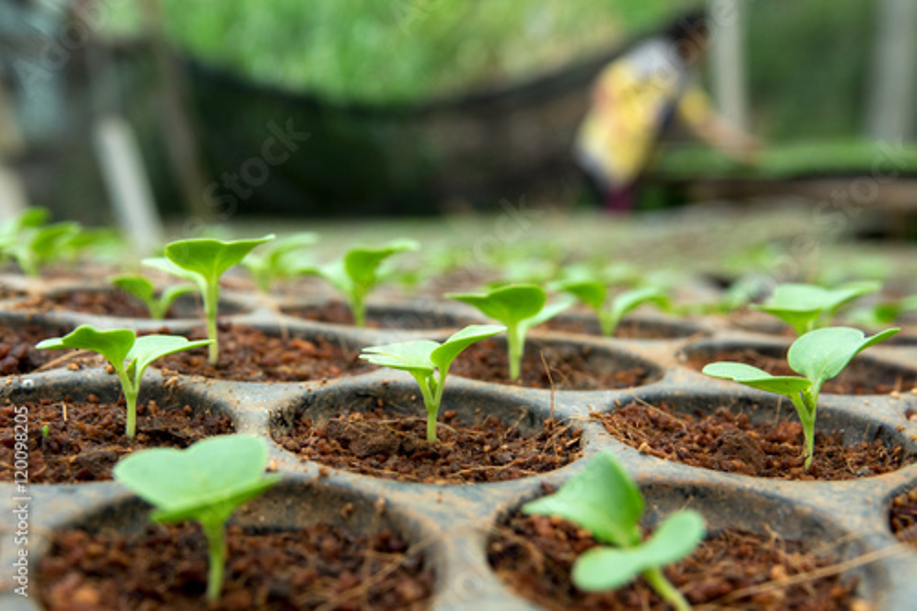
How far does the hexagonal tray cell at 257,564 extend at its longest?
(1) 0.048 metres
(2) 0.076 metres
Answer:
1
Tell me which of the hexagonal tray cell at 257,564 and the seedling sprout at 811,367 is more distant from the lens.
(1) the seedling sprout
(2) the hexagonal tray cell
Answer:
1
